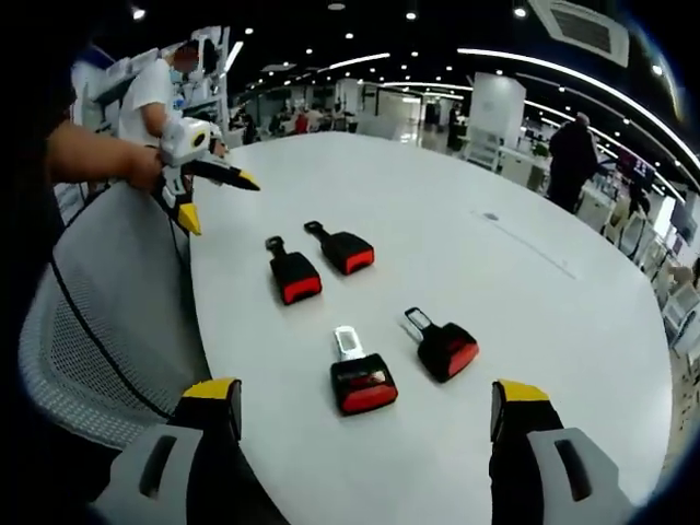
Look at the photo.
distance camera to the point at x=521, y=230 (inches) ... 18.0
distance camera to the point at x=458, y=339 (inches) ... 8.0
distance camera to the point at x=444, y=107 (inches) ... 173.8
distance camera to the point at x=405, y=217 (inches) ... 17.9
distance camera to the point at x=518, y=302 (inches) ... 11.0
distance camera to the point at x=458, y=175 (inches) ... 30.1
